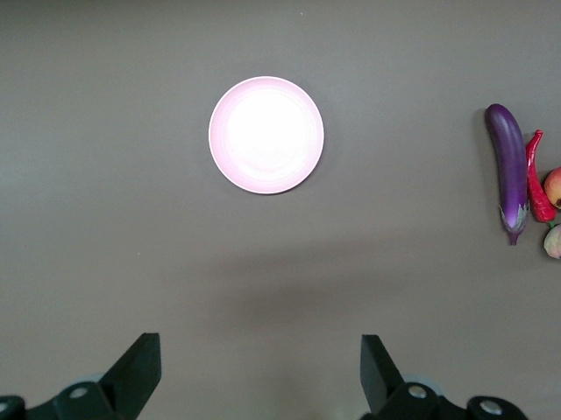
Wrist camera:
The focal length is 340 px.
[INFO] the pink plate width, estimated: 7.8 inches
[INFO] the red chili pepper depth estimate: 22.6 inches
